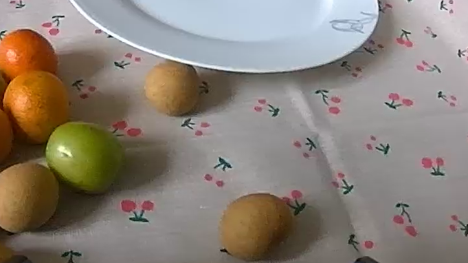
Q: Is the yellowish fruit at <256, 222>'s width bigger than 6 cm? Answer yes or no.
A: No
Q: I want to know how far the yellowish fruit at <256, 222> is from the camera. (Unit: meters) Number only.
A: 0.18
